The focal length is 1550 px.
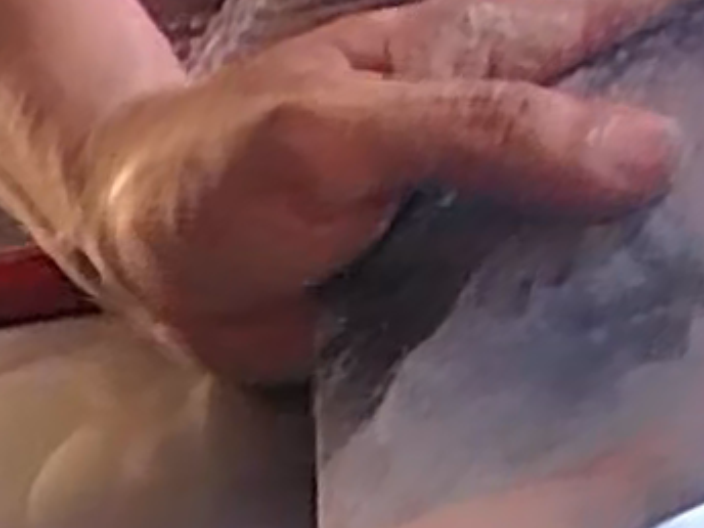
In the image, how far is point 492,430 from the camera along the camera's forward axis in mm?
267

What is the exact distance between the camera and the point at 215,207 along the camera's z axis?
0.958 feet

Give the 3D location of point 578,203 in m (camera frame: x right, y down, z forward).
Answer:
(0.042, -0.011, 0.284)

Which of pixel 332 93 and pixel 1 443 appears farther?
pixel 1 443

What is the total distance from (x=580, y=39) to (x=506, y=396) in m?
0.075

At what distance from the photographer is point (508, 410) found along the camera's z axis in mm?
268

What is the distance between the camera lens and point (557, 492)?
25.6 cm

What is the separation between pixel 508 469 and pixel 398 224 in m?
0.064

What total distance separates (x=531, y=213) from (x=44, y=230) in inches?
4.85

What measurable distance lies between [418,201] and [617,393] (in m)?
0.066

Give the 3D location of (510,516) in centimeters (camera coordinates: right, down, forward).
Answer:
(2.7, 4.3, 25.9)

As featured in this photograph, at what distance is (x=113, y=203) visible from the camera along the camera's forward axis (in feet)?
1.047

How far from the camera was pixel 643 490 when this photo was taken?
0.816ft

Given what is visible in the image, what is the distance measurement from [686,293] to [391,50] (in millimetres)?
82

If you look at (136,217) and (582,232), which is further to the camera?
(136,217)

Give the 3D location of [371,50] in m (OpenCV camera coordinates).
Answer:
(0.004, -0.042, 0.308)

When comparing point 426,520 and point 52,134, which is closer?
point 426,520

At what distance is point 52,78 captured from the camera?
1.144 feet

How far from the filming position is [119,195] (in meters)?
0.318

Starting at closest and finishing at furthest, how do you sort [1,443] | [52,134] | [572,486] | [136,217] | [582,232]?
1. [572,486]
2. [582,232]
3. [136,217]
4. [52,134]
5. [1,443]

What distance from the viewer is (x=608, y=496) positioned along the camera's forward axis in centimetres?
25.1

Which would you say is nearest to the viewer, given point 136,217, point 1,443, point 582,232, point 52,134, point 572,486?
point 572,486
